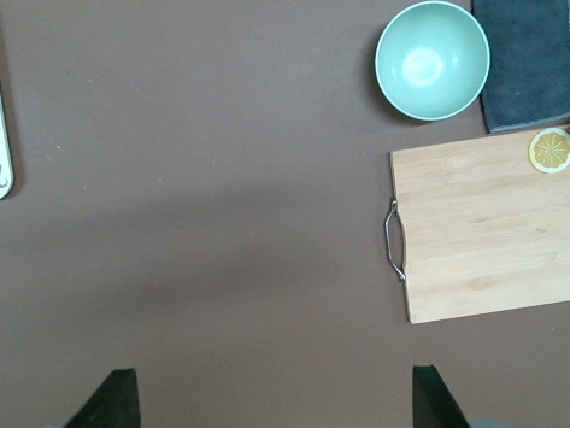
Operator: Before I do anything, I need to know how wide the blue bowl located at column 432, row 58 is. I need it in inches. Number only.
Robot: 5.2
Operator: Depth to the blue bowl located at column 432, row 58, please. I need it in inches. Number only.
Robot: 22.7
